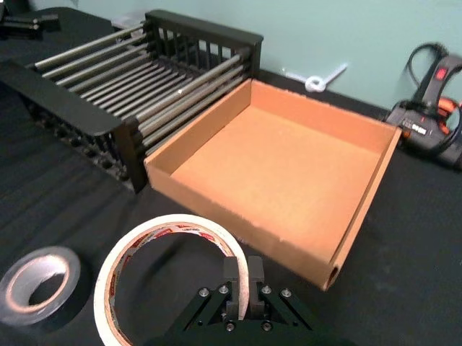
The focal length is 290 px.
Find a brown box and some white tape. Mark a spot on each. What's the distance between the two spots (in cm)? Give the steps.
Brown box: at (284, 167), depth ≈ 32.5 cm
White tape: at (161, 226), depth ≈ 19.1 cm
Gap in the image plane ≈ 11.6 cm
Depth gap = 32.5 - 19.1 = 13.4 cm
Straight-line distance = √(gap in the image plane² + depth gap²) = √(11.6² + 13.4²) = 17.7 cm
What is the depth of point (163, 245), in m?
0.259
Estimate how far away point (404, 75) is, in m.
0.363
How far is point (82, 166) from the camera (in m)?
0.333
